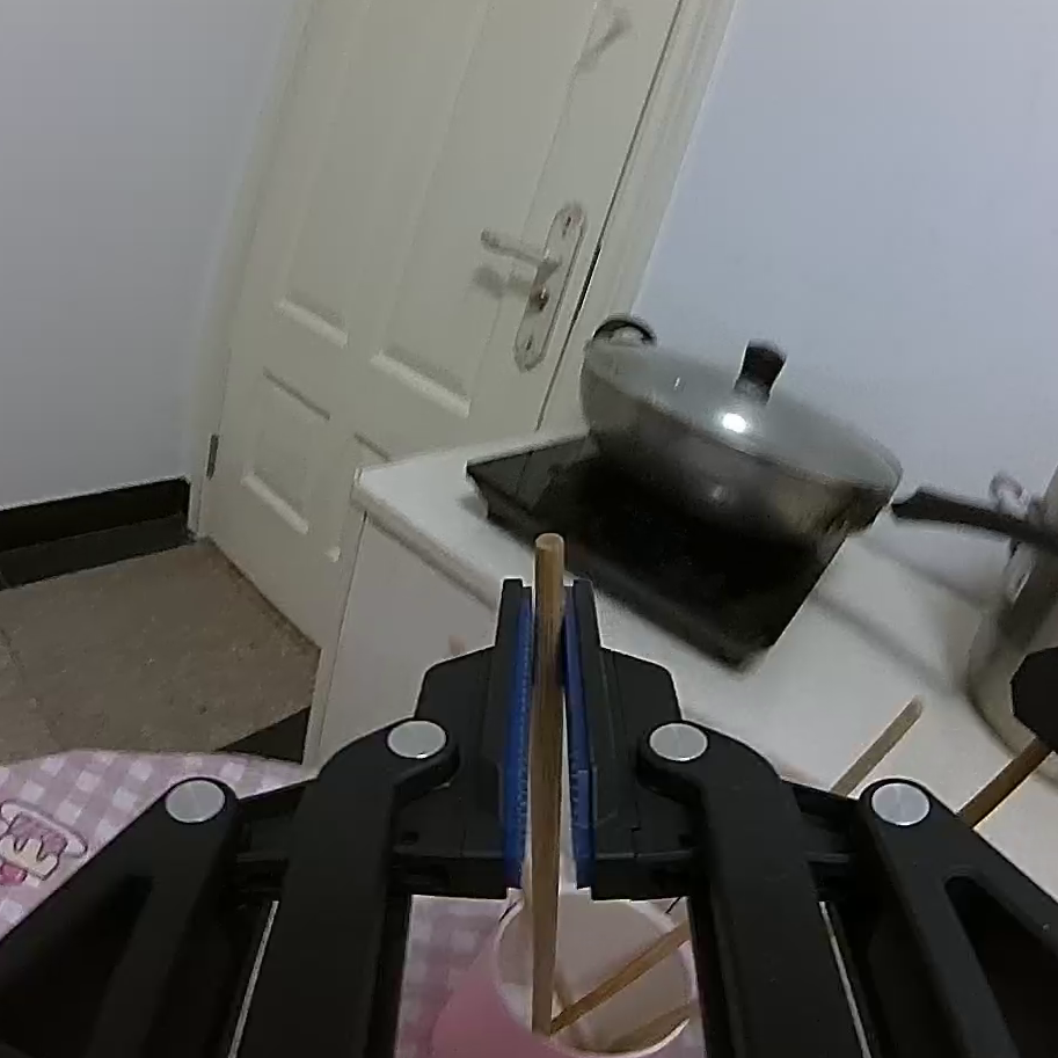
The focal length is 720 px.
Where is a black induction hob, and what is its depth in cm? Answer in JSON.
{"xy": [724, 589], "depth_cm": 52.5}
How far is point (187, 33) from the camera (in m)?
1.16
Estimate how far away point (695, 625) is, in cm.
48.3
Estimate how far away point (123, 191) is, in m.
1.22
